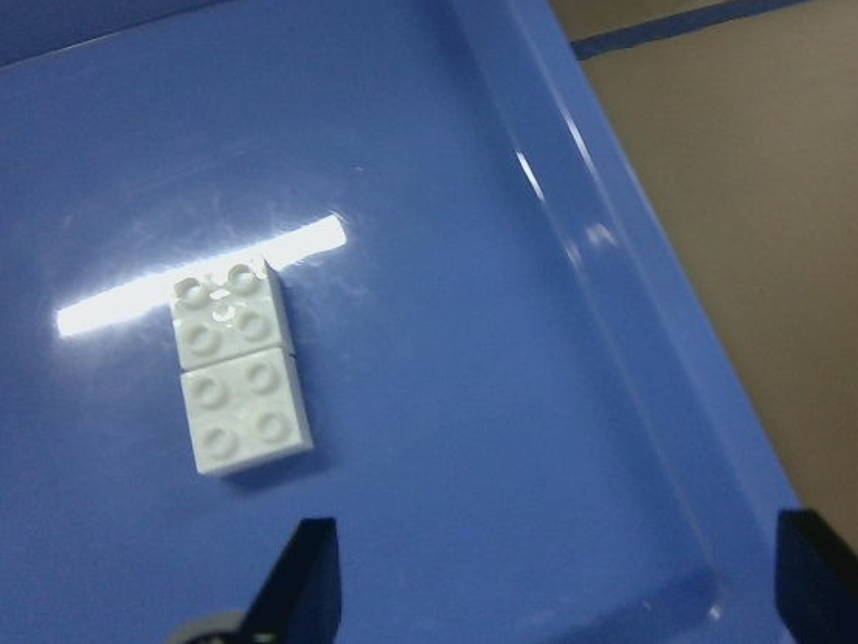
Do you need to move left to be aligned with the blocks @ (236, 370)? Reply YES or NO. YES.
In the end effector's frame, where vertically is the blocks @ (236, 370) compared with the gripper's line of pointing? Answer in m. 0.019 up
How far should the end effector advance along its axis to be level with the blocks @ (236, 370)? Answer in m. 0.069
